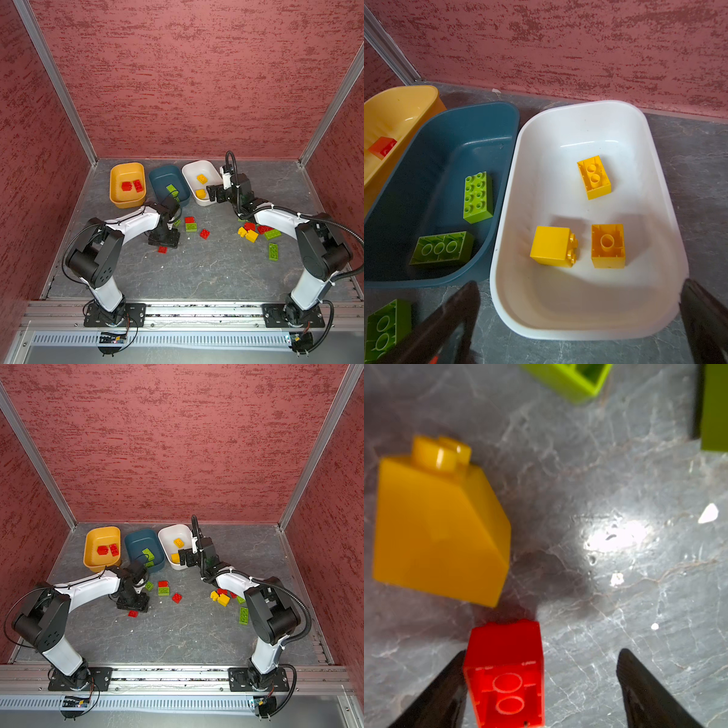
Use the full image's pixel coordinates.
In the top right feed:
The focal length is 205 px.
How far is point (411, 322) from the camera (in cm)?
22.4
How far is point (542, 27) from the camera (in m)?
0.34
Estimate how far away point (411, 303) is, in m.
0.24
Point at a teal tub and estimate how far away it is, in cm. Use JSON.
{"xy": [430, 189], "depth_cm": 31.3}
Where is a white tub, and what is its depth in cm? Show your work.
Pixel: (588, 312)
Edge pixels: (585, 103), (590, 340)
Span in pixels = sqrt((590 - 585)**2 + (340 - 103)**2) = 237 px
Actual span ~ 24.4 cm
Depth = focal length * actual span / span in pixels = 205 * 24.4 / 237 = 21.1 cm
